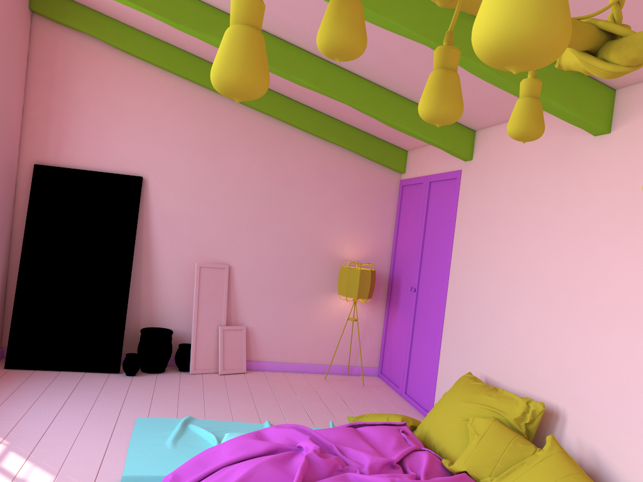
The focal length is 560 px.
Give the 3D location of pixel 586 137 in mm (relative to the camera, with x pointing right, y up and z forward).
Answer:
(1818, 754, 3824)

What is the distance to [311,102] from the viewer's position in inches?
257

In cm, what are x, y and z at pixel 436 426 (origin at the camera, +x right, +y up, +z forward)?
(86, -135, 418)

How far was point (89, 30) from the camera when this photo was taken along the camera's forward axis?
6.14 m

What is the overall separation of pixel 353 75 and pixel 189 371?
12.3 ft

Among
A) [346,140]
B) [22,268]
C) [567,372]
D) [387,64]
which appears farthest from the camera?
[346,140]

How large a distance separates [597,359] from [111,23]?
19.1 feet

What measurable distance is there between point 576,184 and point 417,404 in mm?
3111

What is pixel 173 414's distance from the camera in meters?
5.08

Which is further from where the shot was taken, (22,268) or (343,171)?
(343,171)

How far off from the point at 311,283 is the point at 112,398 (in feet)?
8.88

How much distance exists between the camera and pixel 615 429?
10.9 ft

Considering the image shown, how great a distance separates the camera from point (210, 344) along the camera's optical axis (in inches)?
258

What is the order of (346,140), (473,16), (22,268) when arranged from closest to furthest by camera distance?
1. (473,16)
2. (22,268)
3. (346,140)

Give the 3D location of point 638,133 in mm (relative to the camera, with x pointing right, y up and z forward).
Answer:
(1918, 687, 3371)

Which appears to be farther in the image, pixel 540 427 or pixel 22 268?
pixel 22 268

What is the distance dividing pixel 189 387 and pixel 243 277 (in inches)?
59.2

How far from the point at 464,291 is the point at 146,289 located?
12.0 ft

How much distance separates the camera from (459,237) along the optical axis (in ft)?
18.0

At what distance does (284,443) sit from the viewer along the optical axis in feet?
12.0

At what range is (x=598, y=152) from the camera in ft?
12.1

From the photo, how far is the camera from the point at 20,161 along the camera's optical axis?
6177 millimetres

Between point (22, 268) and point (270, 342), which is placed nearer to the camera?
point (22, 268)
